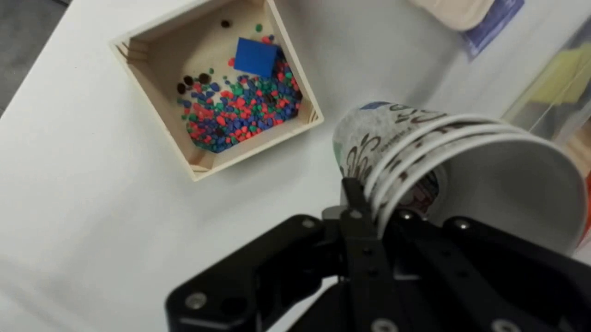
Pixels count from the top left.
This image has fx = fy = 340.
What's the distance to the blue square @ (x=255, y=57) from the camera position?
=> ~32.1 cm
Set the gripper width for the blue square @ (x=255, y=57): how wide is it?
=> ~3.8 cm
